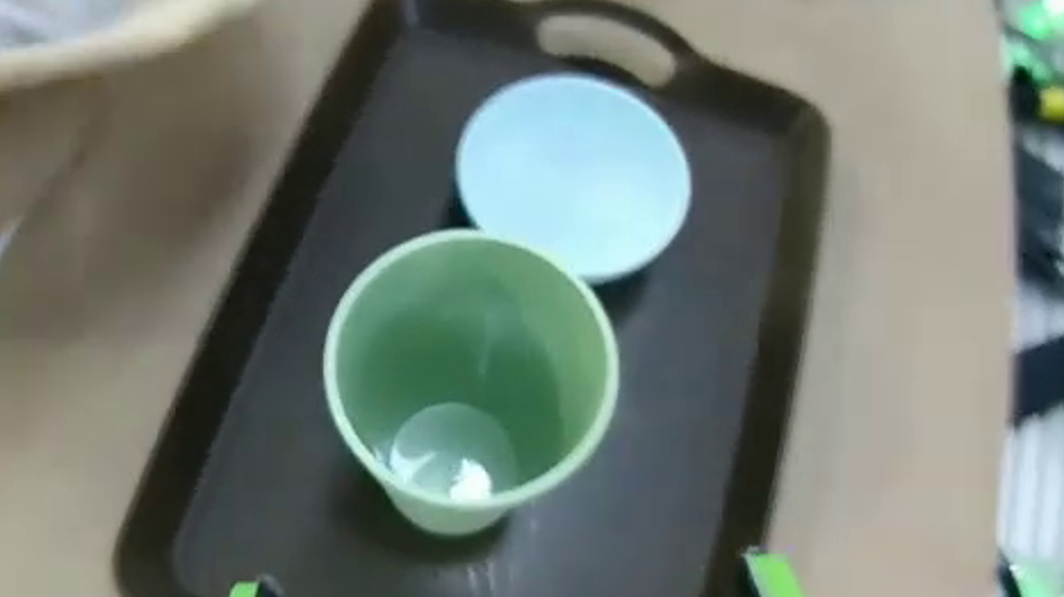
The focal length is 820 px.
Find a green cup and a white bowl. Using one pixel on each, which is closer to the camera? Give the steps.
Green cup: at (472, 365), depth ≈ 34.5 cm
White bowl: at (573, 172), depth ≈ 39.6 cm
Depths: 34.5 < 39.6
Answer: green cup
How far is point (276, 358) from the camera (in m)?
0.403
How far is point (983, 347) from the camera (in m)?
0.438
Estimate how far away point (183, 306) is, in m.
0.408
